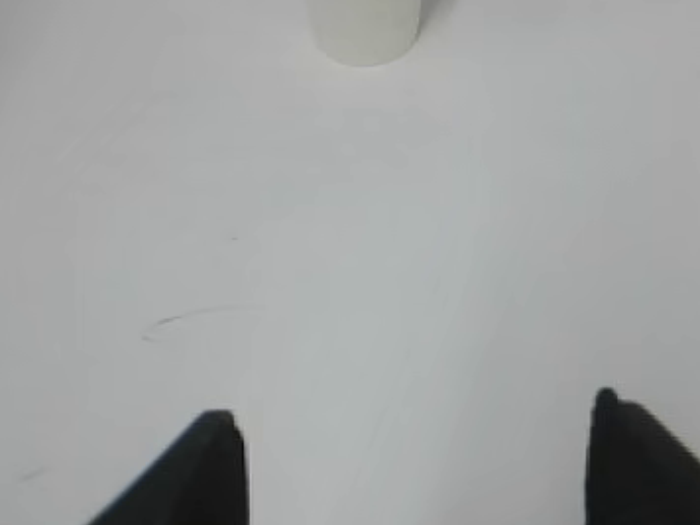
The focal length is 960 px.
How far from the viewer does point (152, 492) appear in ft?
0.320

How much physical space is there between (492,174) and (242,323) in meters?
0.130

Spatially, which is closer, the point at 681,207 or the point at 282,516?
the point at 282,516

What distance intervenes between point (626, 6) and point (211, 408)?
0.963ft

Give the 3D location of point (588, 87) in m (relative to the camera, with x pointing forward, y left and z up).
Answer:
(0.457, -0.115, 0.084)

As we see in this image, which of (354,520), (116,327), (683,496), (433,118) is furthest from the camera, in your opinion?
(433,118)

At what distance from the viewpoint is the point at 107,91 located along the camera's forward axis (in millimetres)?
469

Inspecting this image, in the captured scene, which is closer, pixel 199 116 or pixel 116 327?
pixel 116 327

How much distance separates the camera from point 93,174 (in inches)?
17.32

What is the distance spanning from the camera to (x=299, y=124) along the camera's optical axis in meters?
0.452

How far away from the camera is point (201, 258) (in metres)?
0.410

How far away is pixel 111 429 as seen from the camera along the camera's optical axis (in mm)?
367

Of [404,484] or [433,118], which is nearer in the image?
[404,484]

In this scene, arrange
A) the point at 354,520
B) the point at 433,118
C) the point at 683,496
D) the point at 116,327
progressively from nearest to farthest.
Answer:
the point at 683,496 → the point at 354,520 → the point at 116,327 → the point at 433,118

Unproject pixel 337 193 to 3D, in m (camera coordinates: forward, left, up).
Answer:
(0.427, 0.006, 0.030)

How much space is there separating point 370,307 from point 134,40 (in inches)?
7.75

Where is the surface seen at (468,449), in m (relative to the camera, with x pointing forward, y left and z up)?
(0.354, -0.044, -0.069)

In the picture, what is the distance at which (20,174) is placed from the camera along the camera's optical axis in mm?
442

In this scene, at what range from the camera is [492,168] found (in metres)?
0.431

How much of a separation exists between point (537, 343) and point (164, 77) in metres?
0.224

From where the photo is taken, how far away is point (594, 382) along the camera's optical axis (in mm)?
366

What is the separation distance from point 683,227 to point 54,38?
315mm

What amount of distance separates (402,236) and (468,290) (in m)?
0.039
